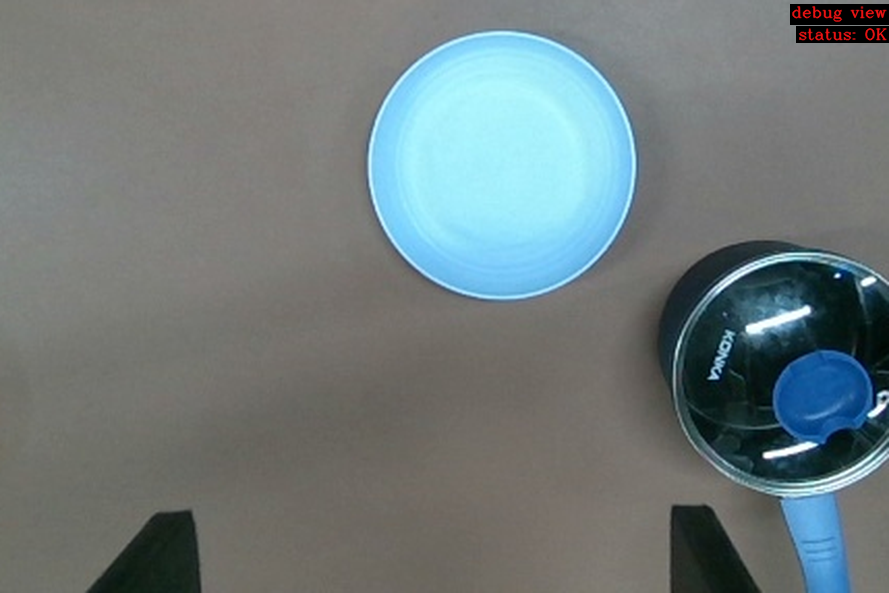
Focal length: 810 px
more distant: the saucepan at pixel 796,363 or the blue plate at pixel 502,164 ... the blue plate
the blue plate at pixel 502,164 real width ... 20.0 cm
